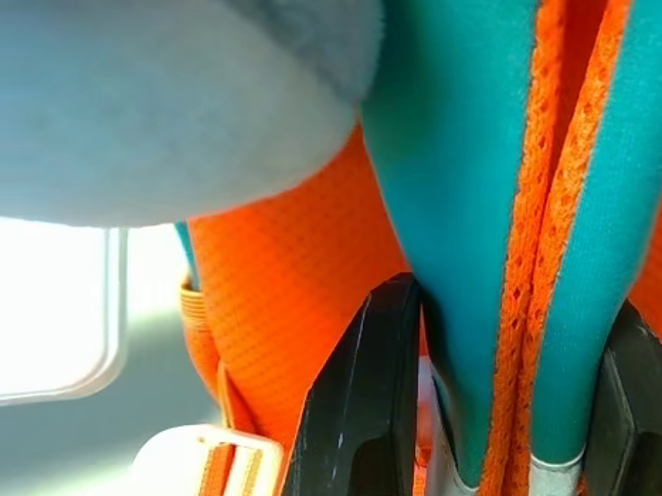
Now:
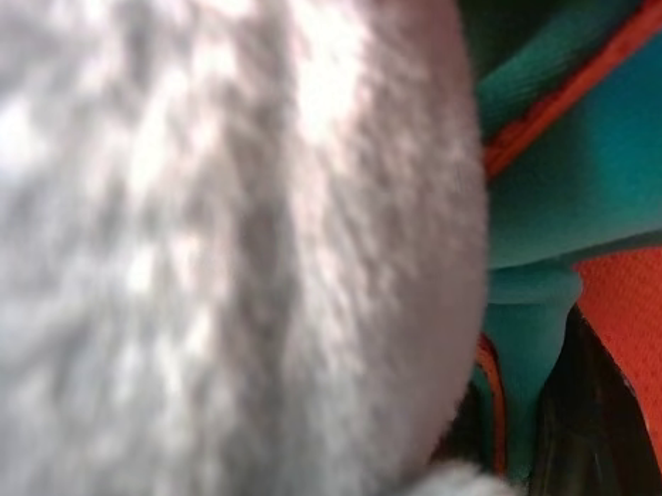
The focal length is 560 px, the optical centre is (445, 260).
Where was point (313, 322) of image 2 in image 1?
out of view
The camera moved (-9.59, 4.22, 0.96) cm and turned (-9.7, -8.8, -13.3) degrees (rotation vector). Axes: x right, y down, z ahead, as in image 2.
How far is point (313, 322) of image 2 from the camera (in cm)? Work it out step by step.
In image 1: out of view, so can't triangulate
Estimated depth ≈ 4.9 cm
